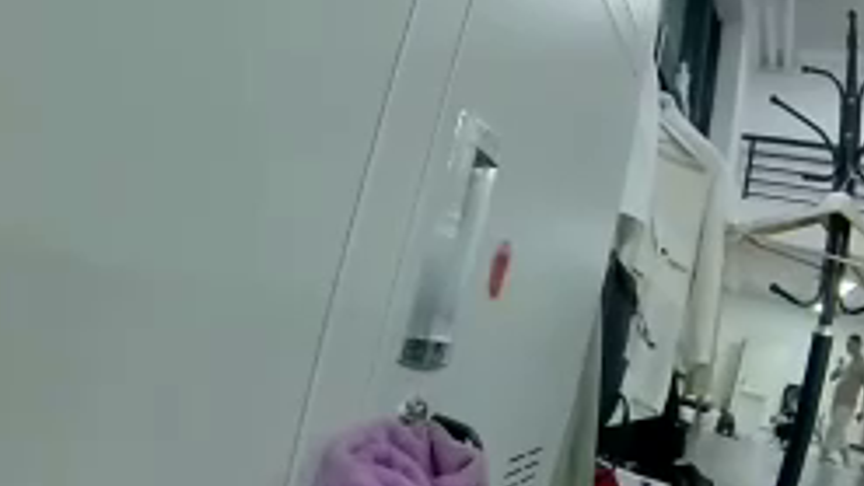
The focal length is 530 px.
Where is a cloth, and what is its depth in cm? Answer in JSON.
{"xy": [383, 473], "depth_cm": 17.3}
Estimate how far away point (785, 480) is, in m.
1.135
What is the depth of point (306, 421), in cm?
16.8
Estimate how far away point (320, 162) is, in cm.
15.3
